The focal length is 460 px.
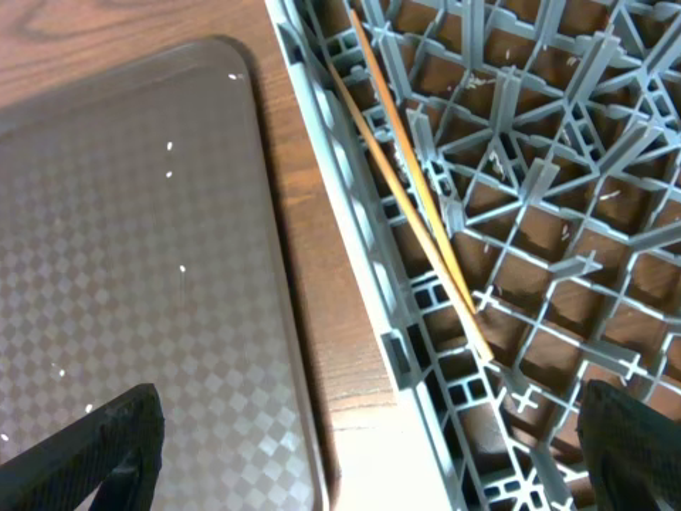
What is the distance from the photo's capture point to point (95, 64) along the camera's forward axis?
43.1 cm

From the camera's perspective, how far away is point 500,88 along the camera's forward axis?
250 mm

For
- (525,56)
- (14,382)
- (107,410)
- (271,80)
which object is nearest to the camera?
(107,410)

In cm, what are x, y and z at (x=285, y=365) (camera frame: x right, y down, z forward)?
(-4.0, 8.2, 34.7)

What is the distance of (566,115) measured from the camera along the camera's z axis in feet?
0.97

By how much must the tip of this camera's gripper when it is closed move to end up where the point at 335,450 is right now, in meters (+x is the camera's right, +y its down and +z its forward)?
(-0.010, 0.107, 0.239)

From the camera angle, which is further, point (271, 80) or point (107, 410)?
point (271, 80)

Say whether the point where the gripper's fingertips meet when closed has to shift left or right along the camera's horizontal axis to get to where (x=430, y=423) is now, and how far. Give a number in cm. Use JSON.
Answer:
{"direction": "right", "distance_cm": 3.9}

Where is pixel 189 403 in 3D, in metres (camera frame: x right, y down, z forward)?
(-0.116, 0.115, 0.366)

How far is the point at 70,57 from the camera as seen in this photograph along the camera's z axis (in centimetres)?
43.9

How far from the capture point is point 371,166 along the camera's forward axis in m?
0.33

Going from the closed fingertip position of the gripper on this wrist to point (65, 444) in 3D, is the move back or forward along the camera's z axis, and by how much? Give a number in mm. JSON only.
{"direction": "back", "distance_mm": 28}

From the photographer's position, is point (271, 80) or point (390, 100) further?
point (271, 80)

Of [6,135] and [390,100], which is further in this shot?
[6,135]

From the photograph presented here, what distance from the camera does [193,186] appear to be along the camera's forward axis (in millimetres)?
385

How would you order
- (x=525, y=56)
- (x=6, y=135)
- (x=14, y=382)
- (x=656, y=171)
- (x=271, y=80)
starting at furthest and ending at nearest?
(x=6, y=135)
(x=14, y=382)
(x=271, y=80)
(x=525, y=56)
(x=656, y=171)

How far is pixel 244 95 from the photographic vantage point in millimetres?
380

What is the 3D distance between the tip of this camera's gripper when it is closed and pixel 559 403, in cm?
22.3

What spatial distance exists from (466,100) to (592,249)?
0.14 metres

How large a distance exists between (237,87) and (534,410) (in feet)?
1.09

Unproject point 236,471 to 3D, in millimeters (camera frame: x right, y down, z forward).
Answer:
(-77, 161, 349)

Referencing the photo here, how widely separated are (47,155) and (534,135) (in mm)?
414

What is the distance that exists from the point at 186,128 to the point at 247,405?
0.755 feet

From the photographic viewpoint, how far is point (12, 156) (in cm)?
44.3

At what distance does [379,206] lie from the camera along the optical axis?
31.7 cm

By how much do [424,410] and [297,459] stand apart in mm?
147

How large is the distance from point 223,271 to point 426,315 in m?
0.16
